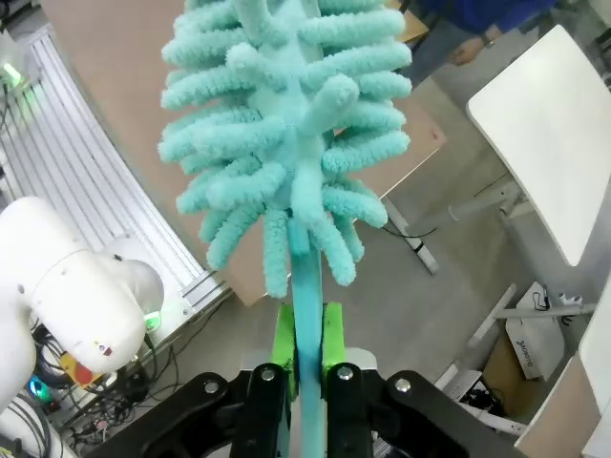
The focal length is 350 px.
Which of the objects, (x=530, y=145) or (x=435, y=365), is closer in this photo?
(x=530, y=145)

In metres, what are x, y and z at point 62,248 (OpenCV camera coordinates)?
(-0.270, 0.014, 0.317)

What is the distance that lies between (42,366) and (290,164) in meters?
0.86

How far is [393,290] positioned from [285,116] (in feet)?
5.50

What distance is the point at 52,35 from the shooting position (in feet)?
2.35

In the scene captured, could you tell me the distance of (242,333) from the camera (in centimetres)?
147.0

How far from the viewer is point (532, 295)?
5.186 feet

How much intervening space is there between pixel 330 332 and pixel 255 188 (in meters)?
0.06

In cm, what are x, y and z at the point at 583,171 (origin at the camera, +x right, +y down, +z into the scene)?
(100.0, -23.3, 93.3)

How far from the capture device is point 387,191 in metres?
0.71

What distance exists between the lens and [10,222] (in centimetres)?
29.1

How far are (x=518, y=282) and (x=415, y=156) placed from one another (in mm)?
1629

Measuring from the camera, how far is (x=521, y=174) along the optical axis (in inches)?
33.25

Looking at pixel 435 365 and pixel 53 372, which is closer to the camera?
pixel 53 372

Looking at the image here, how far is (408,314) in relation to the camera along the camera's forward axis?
1.67m

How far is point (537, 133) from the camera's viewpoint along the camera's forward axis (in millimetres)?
885

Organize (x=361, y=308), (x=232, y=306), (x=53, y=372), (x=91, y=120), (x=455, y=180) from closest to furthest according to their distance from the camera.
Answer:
(x=53, y=372) → (x=91, y=120) → (x=232, y=306) → (x=361, y=308) → (x=455, y=180)

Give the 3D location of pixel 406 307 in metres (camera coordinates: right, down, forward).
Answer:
(0.512, 0.364, 1.677)

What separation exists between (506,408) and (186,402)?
7.294ft

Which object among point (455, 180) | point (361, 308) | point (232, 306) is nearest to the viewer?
point (232, 306)

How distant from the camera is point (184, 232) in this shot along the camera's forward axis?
620 millimetres

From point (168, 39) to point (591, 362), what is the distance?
5.770 feet

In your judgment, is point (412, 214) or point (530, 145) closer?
point (530, 145)
